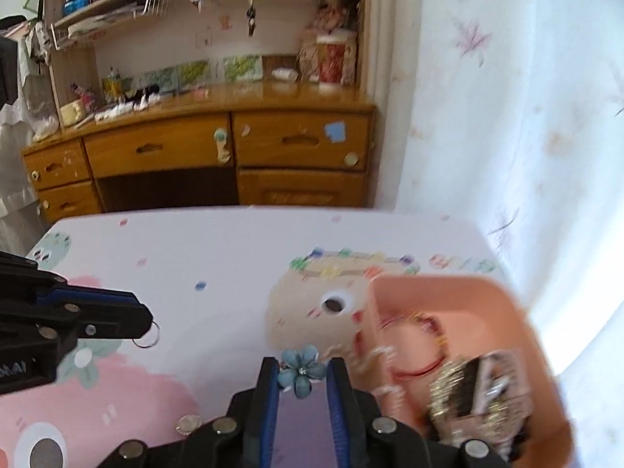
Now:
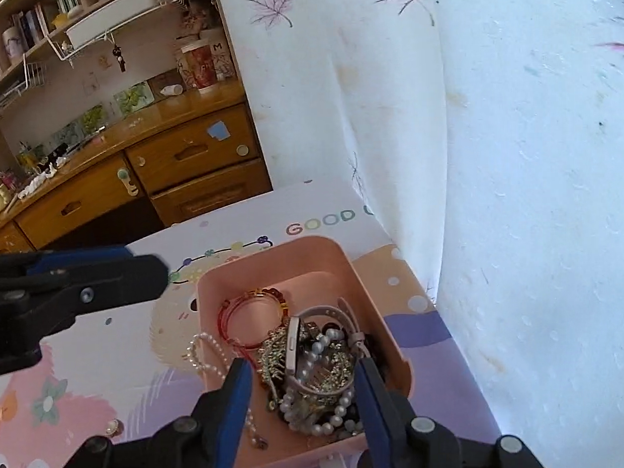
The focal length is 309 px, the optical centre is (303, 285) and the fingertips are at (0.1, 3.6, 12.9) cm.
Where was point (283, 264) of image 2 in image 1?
[441, 295]
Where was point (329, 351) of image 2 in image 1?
[495, 399]
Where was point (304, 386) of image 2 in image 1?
[479, 430]
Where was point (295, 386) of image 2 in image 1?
[470, 431]
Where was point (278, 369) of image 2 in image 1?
[449, 406]
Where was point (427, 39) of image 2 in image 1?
out of view
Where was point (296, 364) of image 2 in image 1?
[481, 407]
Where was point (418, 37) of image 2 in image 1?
[621, 141]
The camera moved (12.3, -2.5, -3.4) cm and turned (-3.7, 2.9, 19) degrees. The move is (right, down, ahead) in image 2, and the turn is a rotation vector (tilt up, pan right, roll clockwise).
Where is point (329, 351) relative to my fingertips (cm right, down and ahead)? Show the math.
In image 1: (495, 399)
Lens distortion: too large to triangulate
Estimated depth ≈ 21.8 cm
Right of the camera = (x - centre x) · depth / focal length = (329 - 303) · 21.8 / 309 = 1.8 cm
Down from the camera = (y - centre y) · depth / focal length = (351 - 285) · 21.8 / 309 = 4.7 cm
Offset = (right, down, depth) - fingertips = (1.8, 4.7, 21.8) - (0.1, 3.6, 12.9) = (1.7, 1.1, 8.9) cm
Would the fingertips close on that exact spot? no
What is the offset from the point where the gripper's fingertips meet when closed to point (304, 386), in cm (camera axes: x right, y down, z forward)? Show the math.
In image 1: (479, 430)
Lens distortion: too large to triangulate
Estimated depth ≈ 19.8 cm
Right of the camera ≈ 0.1 cm
Down from the camera ≈ 6.7 cm
Offset = (right, down, depth) - fingertips = (0.1, 6.7, 19.8) - (0.1, 3.6, 12.9) = (0.0, 3.1, 6.9) cm
Would the fingertips close on that exact spot? no
